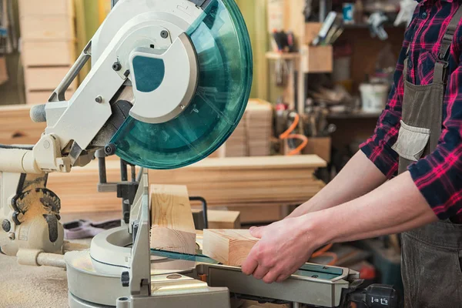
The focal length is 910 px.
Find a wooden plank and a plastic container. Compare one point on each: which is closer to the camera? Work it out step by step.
Wooden plank: pixel (201, 184), depth ≈ 306.7 cm
Plastic container: pixel (373, 97), depth ≈ 452.2 cm
Depths: 306.7 < 452.2
Closer to the camera: wooden plank
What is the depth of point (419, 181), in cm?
188.3
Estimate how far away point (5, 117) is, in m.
3.763
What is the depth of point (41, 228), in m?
2.227
